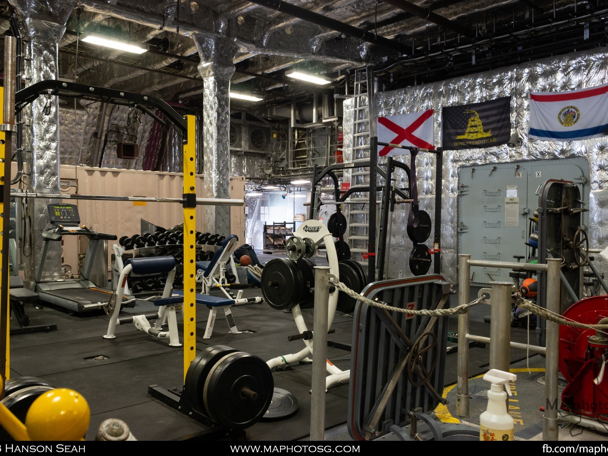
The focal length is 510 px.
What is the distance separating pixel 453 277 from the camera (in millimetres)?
8979

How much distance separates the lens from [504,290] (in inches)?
96.4

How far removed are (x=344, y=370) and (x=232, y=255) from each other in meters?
5.63

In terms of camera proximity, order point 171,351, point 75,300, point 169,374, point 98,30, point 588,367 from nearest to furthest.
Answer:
point 588,367
point 169,374
point 171,351
point 75,300
point 98,30

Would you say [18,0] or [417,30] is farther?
[417,30]

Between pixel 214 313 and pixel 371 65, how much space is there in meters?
6.72

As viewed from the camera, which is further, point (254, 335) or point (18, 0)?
point (18, 0)

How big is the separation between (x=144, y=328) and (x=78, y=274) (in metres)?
4.61

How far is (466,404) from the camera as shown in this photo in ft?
10.0

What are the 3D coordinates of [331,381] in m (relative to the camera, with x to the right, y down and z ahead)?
(0.20, 1.10, 3.62)

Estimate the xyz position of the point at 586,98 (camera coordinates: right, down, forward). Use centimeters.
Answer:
(402, -185, 728)

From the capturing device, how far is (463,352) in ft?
10.2

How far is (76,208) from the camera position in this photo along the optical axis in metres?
7.16

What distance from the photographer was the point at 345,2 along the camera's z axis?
8130 millimetres

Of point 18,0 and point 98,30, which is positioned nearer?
point 18,0

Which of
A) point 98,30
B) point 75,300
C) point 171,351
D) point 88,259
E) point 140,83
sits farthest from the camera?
point 140,83

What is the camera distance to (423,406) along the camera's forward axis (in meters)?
2.71

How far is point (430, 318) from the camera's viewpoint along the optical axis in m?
2.65

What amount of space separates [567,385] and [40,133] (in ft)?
23.5

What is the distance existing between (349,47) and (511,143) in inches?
141

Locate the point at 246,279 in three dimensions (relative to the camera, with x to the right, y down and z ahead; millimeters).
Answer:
(-1055, 942, 9303)

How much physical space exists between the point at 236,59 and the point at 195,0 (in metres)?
1.71

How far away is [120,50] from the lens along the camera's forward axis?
1018 centimetres
